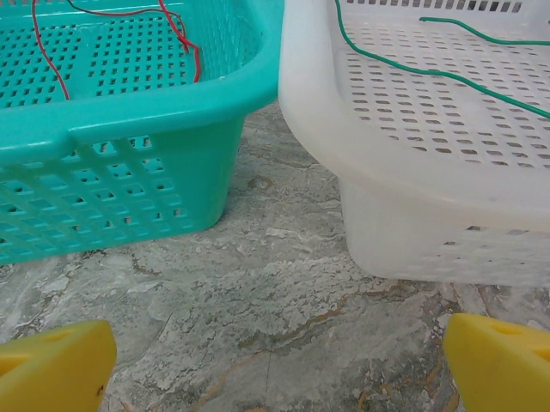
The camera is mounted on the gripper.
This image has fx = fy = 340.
depth of the point at (130, 159) -> 10.3 cm
Which of the two, the point at (37, 136) or the teal basket located at (130, 172), is further from the camera? -> The teal basket located at (130, 172)
Compute the depth of the point at (177, 135) in camera coordinates. -> 9.8 cm
Say whether the point at (337, 162) is located less than 10 cm from the camera that shot this. (Y/N) -> Y
So is the point at (64, 220) further from the camera than 8 cm, would you say? (Y/N) -> Y
Which is nearer in depth, the point at (482, 15) or the point at (403, 207)? -> The point at (403, 207)
